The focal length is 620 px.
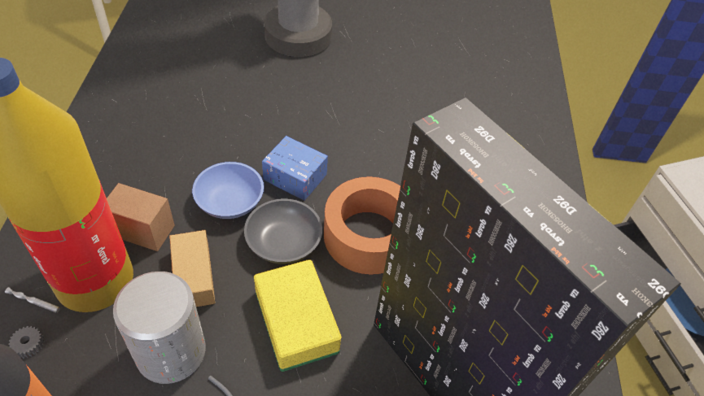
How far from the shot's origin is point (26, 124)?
511mm

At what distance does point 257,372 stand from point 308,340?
0.069 metres

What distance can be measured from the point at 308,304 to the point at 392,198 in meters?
0.179

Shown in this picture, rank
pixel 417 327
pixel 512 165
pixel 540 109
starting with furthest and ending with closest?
pixel 540 109 → pixel 417 327 → pixel 512 165

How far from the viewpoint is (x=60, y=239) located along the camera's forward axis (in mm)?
596

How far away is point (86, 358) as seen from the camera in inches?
26.35

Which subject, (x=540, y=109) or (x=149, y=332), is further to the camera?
(x=540, y=109)

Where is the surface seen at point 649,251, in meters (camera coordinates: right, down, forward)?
(0.745, 0.134, 1.563)

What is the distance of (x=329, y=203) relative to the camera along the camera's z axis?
761mm

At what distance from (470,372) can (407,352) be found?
114 mm

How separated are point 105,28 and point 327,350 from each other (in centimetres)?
169.1

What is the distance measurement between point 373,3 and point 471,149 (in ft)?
2.406

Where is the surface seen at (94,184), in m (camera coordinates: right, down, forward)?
(-0.246, -0.013, 0.599)

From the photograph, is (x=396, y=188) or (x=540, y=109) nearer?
(x=396, y=188)

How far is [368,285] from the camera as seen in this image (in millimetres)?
749

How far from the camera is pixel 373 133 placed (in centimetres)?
90.9

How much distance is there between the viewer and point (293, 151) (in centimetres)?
82.4

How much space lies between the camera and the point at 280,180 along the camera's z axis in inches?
32.28

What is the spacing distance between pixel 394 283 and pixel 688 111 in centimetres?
196.1

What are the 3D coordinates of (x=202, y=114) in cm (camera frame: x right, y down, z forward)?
(-21.8, -12.2, 91.1)

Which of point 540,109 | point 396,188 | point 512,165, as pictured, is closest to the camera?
point 512,165

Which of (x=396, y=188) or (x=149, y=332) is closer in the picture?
(x=149, y=332)

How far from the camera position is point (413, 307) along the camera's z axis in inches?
23.83
